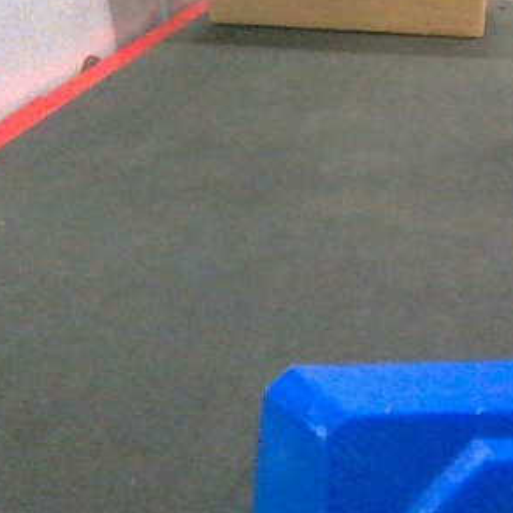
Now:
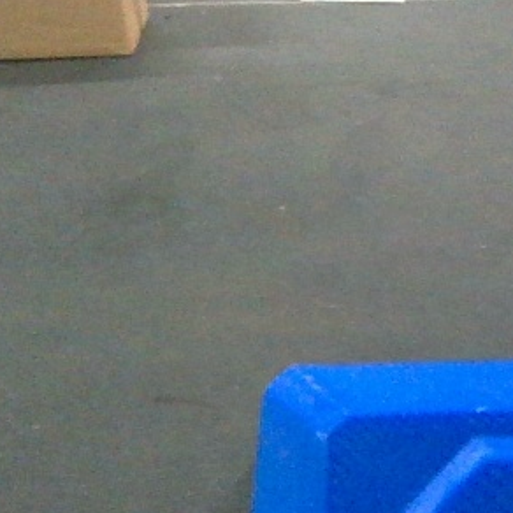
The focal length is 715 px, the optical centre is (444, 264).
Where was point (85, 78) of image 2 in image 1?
[447, 53]
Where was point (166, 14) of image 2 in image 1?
[500, 5]
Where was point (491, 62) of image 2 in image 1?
out of view
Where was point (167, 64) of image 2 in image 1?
out of view
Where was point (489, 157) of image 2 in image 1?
out of view
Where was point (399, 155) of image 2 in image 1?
out of view
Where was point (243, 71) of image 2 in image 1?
out of view
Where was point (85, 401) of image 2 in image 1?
[512, 298]
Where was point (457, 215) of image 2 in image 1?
out of view
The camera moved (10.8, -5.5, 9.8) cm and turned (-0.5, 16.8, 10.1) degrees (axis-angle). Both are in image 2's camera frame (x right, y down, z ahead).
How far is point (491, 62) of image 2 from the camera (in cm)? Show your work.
Same point in image 1: out of view, so can't triangulate
Estimated depth: about 106.5 cm
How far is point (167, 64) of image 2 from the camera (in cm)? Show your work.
Same point in image 1: out of view, so can't triangulate
Estimated depth: about 99.5 cm
